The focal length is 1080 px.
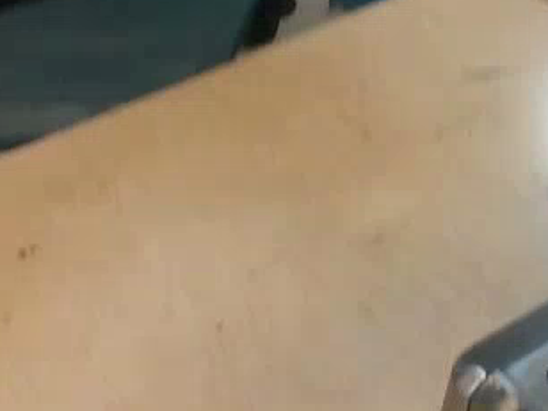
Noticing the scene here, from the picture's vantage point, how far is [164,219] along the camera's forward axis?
62.7 centimetres

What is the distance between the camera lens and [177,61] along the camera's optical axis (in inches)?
53.55

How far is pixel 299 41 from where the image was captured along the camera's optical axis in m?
0.761

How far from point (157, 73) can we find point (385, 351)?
0.885m

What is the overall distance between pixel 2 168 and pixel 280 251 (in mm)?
205

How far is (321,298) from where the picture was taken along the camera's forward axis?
21.74 inches

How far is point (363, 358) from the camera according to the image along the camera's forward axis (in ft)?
1.681

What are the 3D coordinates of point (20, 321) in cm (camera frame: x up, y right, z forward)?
(-6.0, -12.9, 58.0)

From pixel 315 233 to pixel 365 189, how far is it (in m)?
0.045

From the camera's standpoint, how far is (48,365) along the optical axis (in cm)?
54.9

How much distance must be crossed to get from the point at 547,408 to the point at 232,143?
328 millimetres

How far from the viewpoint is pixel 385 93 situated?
2.271 feet

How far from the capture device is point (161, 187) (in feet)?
2.138

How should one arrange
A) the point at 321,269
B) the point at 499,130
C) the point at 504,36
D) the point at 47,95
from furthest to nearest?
the point at 47,95
the point at 504,36
the point at 499,130
the point at 321,269

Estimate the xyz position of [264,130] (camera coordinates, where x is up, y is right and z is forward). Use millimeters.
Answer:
(46, -6, 682)

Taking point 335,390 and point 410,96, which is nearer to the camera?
point 335,390

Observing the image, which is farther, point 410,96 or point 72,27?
point 72,27

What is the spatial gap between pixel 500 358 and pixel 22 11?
1223 mm

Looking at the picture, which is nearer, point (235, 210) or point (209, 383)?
point (209, 383)

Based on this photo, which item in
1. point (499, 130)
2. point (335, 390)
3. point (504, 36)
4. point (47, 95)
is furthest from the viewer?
point (47, 95)

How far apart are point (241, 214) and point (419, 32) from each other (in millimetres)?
212

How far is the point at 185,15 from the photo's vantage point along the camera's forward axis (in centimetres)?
144.4

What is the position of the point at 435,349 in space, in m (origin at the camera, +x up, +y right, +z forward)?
(-0.068, 0.076, 0.509)
